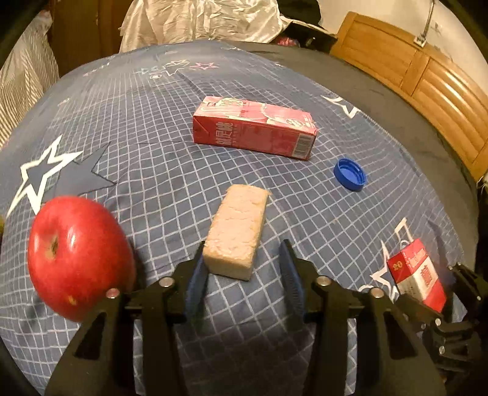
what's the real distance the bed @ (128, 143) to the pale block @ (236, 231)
~0.172m
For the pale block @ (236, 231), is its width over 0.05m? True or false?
False
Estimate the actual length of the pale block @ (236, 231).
~0.059m
